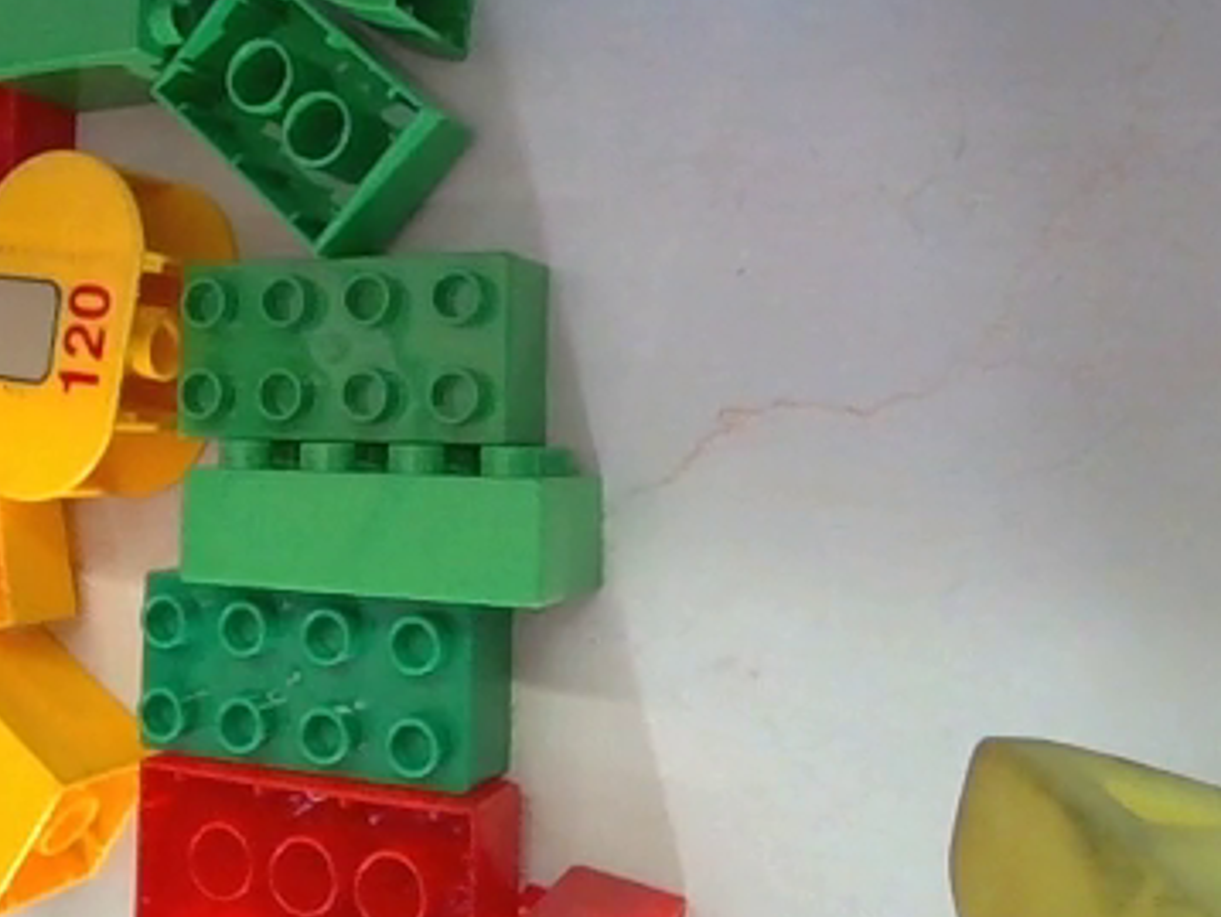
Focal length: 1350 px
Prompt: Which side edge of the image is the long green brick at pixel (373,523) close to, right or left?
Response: left

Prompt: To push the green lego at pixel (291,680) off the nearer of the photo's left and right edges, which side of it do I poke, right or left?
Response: right

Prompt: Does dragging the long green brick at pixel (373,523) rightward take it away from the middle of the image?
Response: no

